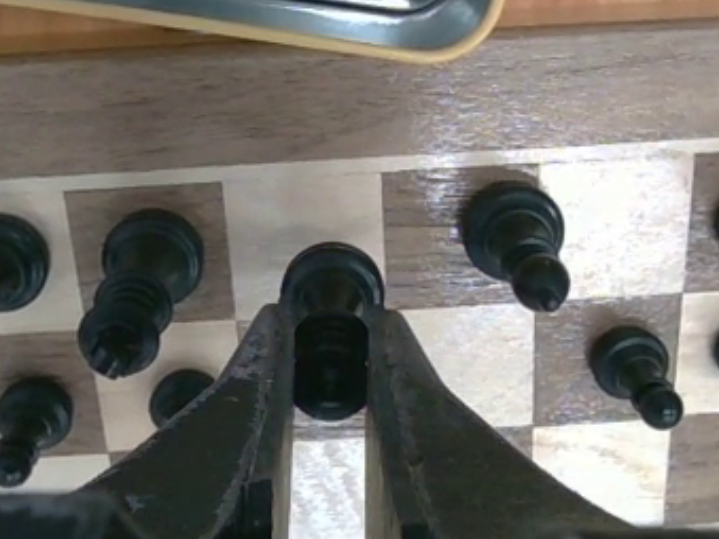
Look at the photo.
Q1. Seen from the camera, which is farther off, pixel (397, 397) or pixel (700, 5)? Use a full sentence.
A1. Seen from the camera, of pixel (397, 397) and pixel (700, 5) the further one is pixel (700, 5).

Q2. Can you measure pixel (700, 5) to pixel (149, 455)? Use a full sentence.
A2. The distance separating pixel (700, 5) and pixel (149, 455) is roughly 15.0 cm.

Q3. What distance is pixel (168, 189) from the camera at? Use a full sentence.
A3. Judging by eye, pixel (168, 189) is 17.6 cm from the camera.

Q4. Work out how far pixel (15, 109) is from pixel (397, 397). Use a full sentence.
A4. From pixel (15, 109) to pixel (397, 397) it is 10.4 cm.

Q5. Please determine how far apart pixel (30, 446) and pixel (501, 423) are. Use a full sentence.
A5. The distance of pixel (30, 446) from pixel (501, 423) is about 9.8 cm.

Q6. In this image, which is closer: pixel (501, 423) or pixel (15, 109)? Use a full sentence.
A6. Between pixel (501, 423) and pixel (15, 109), the one that comes first in depth is pixel (15, 109).

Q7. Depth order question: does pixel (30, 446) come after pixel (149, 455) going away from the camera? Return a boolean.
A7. True

